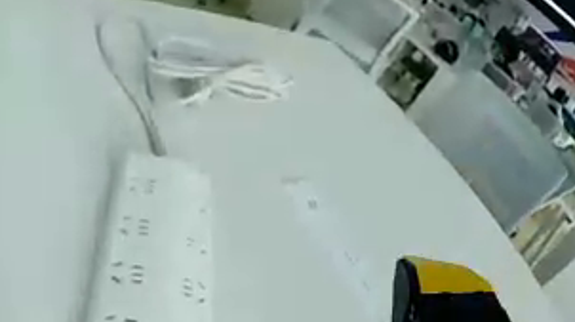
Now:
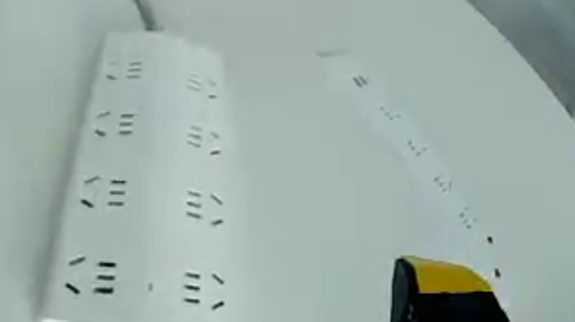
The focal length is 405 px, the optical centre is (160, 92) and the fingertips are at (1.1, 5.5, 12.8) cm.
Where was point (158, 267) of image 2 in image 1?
out of view
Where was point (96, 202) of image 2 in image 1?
[122, 279]
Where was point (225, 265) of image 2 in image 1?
out of view
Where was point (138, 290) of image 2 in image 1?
out of view
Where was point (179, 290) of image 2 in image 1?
out of view
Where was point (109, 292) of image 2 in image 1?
out of view
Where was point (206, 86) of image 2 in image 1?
[198, 202]
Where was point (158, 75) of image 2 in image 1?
[165, 192]
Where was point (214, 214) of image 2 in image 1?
[199, 294]
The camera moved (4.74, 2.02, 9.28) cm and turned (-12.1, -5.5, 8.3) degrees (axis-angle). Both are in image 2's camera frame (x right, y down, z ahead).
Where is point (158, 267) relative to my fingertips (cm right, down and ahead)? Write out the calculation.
Match in image 1: out of view, so can't triangulate
Depth ~ 17.8 cm
Right of the camera ~ -0.1 cm
Down from the camera ~ 8.2 cm
From the fingertips = (right, down, depth) - fingertips = (-0.1, 8.2, 17.8) - (1.1, 5.5, 12.8) = (-1.2, 2.7, 5.0) cm
Would the fingertips close on that exact spot? no
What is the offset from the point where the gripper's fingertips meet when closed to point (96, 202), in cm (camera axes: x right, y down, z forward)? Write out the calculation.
Match in image 1: (122, 279)
Lens distortion: noticeable, but triangulation still works here
Without the rotation = (122, 279) rotated by (12.1, 5.5, -8.3) degrees = (182, 184)
Shift in x = 182 - 96 = 86 px
Pixels from centre = 182 - 160 = 22 px
Depth = (focal length * move right - pixels from centre * move ahead) / shift = (405 * 4.74 - 22 * 9.28) / 86 = (1919.7 - 204.16) / 86 = 1715.54 / 86 = 19.9 cm
Right of the camera ~ -3.3 cm
Down from the camera ~ 5.6 cm
From the fingertips = (right, down, depth) - fingertips = (-3.3, 5.6, 19.9) - (1.1, 5.5, 12.8) = (-4.4, 0.1, 7.1) cm
Would the fingertips close on that exact spot? no
